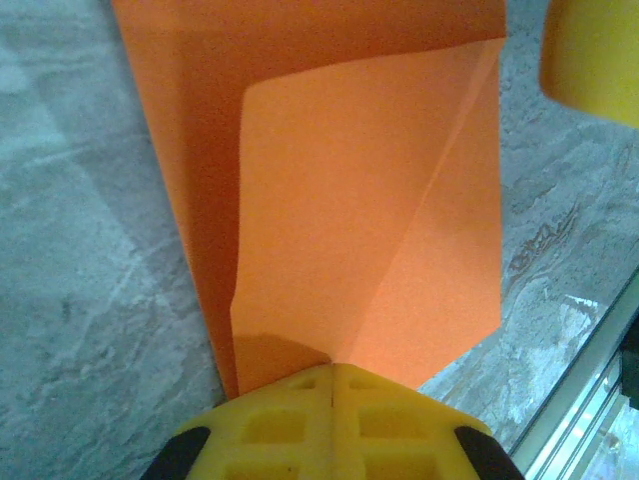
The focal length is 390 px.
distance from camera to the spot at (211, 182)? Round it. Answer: 0.07 meters.
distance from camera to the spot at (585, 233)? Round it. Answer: 0.17 meters.
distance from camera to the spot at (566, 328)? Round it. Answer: 0.18 meters.
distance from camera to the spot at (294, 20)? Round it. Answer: 0.07 meters.
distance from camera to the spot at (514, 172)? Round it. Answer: 0.12 meters.
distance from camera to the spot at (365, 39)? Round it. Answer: 0.08 meters.
